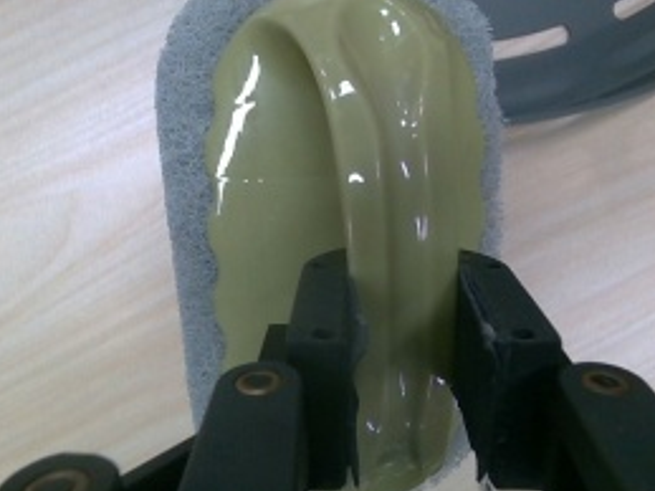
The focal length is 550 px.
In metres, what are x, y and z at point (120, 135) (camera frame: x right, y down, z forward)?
(-0.085, -0.045, 0.230)

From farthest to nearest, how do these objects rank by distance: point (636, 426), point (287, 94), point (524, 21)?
point (524, 21) > point (287, 94) > point (636, 426)

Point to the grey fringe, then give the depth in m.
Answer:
(185,186), 0.114 m

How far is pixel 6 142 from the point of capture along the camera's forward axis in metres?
0.229

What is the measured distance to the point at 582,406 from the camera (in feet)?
0.214

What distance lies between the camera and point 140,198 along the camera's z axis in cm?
23.5

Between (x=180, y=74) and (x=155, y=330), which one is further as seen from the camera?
(x=155, y=330)

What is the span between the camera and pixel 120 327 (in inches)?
9.66

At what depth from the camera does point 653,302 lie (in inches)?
10.01

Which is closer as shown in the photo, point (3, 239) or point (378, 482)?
point (378, 482)

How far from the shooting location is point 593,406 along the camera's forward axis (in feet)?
0.214

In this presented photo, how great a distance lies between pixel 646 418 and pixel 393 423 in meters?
0.050

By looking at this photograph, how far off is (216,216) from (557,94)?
17.8 centimetres

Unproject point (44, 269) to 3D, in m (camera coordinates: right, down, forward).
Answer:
(-0.121, 0.010, 0.239)

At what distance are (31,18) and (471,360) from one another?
0.221 m

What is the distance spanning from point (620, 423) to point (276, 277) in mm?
75

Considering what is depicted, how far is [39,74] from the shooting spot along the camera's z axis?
22.5 cm

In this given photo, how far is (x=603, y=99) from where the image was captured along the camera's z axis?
226mm
